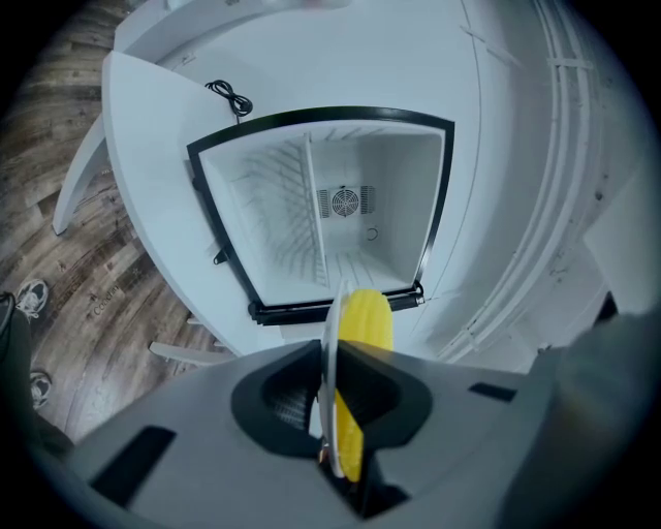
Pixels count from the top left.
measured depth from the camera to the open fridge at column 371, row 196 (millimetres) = 446
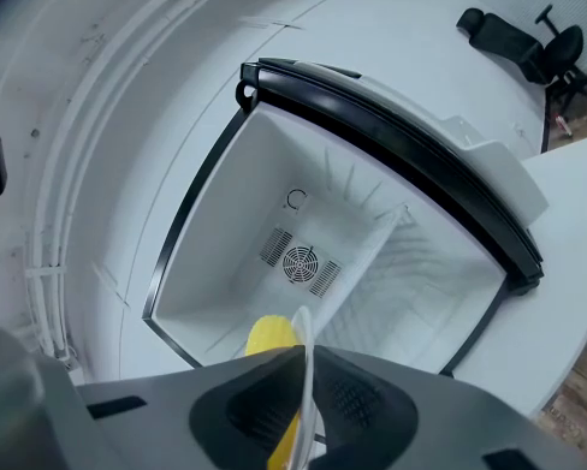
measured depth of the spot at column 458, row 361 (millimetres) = 159
